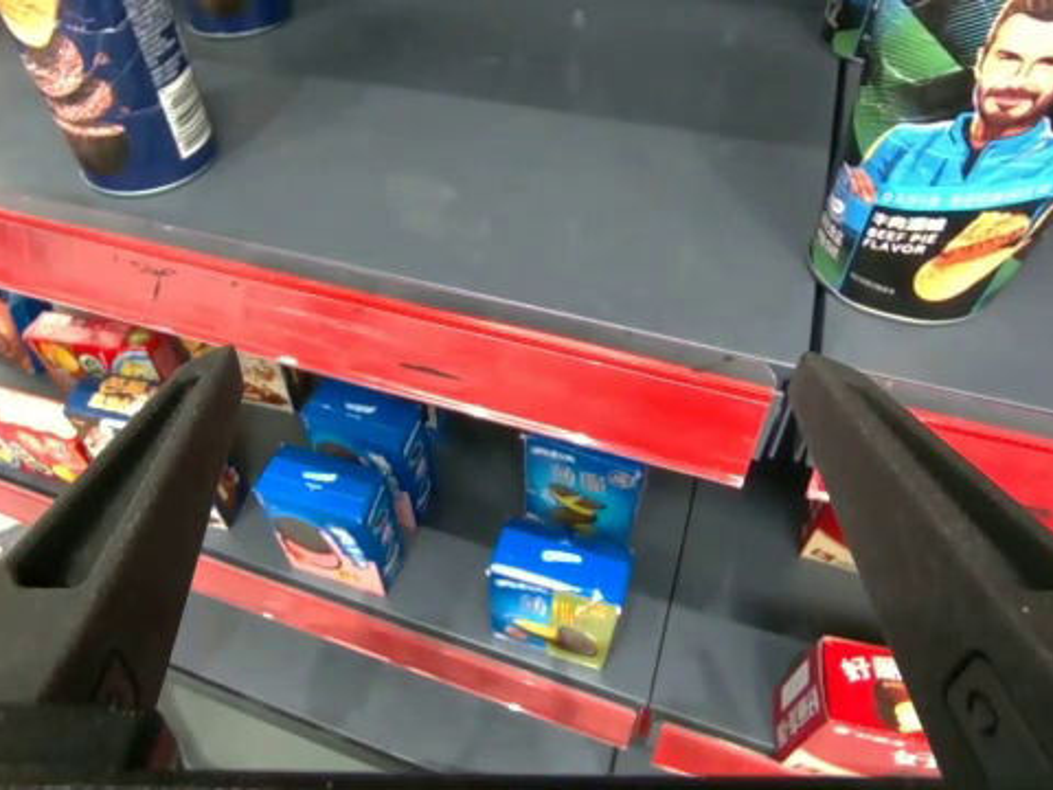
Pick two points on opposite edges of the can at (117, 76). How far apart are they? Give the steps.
Actual size ≈ 6.1 cm
Endpoints: (51, 109), (181, 46)
Apparent size = √((181 - 51)² + (109 - 46)²) = 144 px
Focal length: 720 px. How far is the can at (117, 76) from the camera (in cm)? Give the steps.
Depth = focal length · actual size / apparent size = 720 · 6.1 / 144 = 30.5 cm
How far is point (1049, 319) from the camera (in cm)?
24.9
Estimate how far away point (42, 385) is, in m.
0.79
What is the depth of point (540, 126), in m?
0.35
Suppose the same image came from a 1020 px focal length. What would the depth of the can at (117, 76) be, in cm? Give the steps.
Depth = focal length · actual size / apparent size = 1020 · 6.1 / 144 = 43.2 cm
